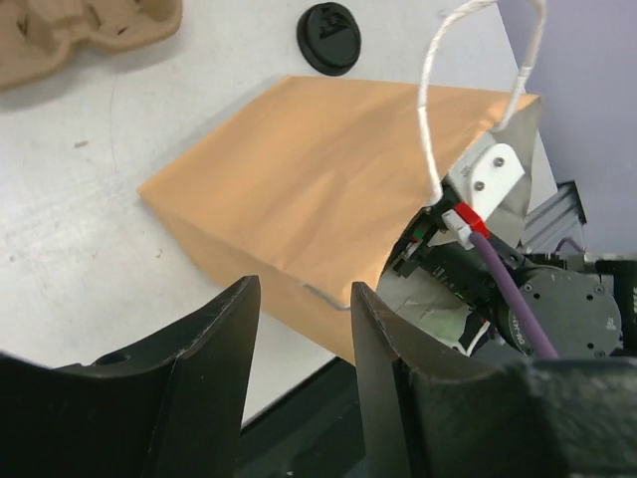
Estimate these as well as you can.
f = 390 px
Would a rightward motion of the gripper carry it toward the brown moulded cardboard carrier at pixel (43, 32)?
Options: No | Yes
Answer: No
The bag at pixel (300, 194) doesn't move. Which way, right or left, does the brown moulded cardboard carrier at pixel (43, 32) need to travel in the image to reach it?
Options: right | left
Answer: right
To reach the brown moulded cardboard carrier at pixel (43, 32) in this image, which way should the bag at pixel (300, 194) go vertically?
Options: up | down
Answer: up
